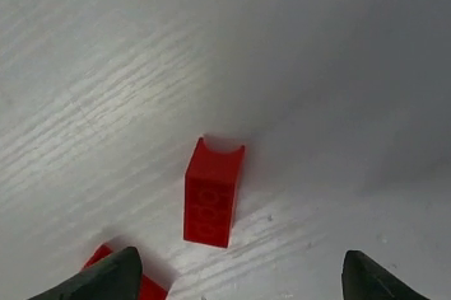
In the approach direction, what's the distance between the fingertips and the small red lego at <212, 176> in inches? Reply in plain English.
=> About 1 inch along the axis.
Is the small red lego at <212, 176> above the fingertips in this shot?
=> Yes.
